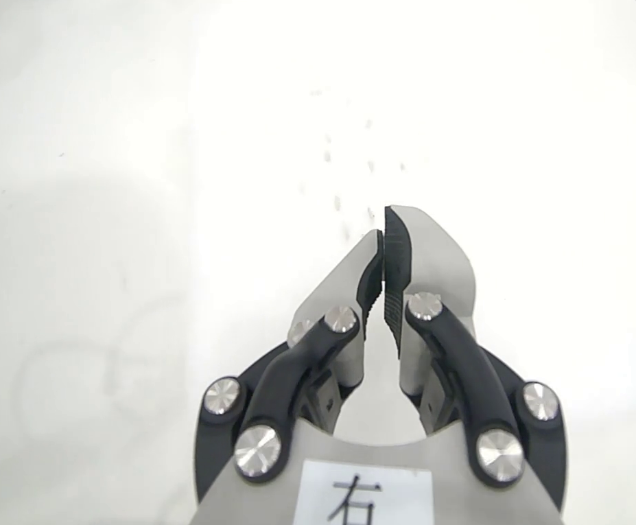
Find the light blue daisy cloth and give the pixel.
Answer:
not in the image
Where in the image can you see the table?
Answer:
(541, 89)
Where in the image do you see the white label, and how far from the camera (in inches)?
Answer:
(363, 506), 2.1 inches
